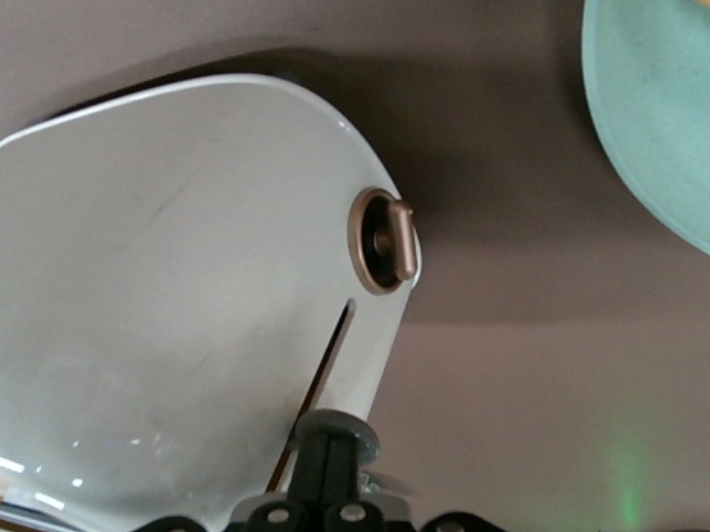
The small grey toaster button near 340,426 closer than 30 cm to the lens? yes
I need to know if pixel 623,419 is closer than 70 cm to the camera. yes
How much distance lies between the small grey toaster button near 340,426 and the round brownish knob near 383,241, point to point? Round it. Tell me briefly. Looks like 8 cm.
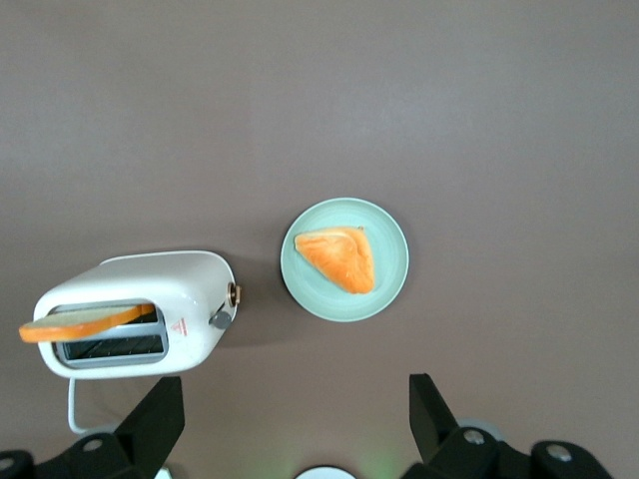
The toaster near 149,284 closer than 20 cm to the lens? no
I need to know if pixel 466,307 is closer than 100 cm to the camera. yes
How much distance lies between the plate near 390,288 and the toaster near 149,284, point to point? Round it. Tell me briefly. Looks like 36 cm.
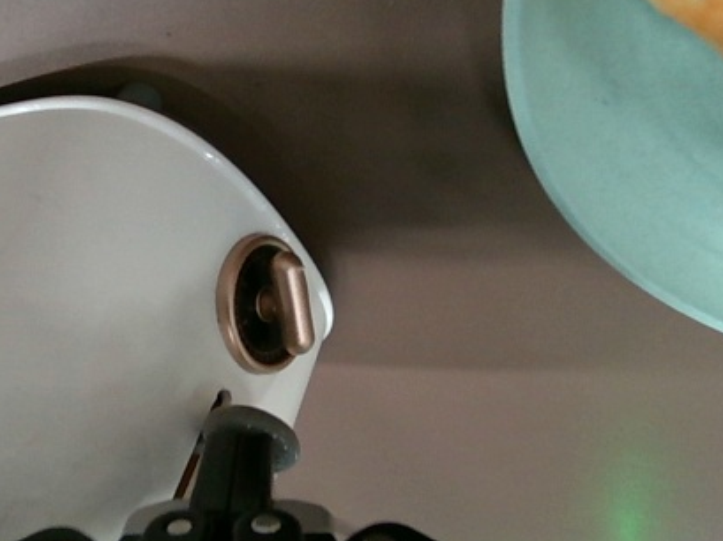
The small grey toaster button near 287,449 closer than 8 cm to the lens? no
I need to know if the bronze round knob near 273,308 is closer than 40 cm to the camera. yes
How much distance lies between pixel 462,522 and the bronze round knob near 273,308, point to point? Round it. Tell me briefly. Looks like 30 cm.
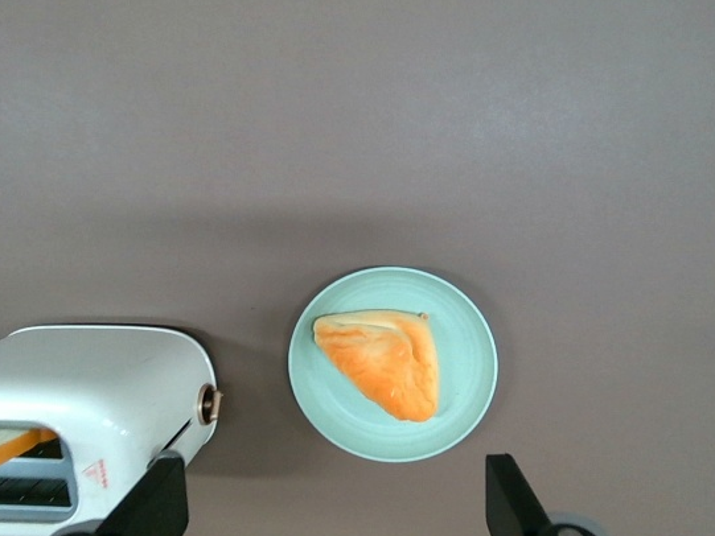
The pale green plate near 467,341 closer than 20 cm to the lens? no
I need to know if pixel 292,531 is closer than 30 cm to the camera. no
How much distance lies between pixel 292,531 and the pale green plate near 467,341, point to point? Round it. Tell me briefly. Looks like 30 cm.
